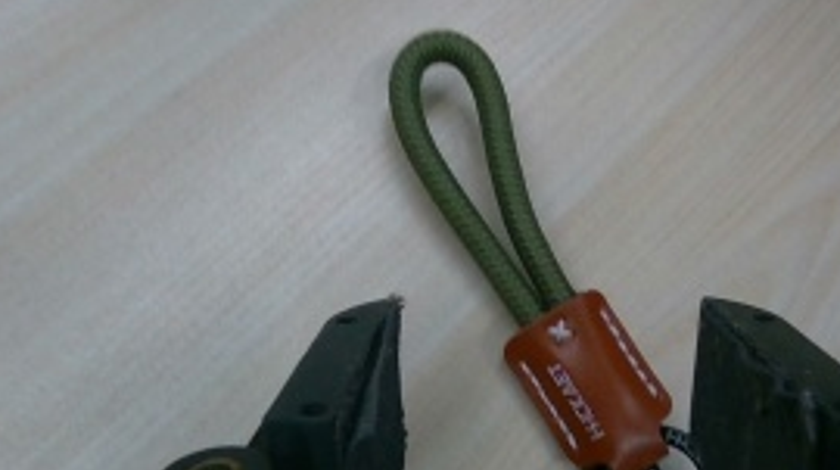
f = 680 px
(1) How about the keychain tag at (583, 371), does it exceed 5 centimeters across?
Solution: No.
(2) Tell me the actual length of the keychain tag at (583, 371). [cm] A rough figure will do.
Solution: 4 centimeters.
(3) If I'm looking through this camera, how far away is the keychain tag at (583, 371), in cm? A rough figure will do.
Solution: 14 centimeters.
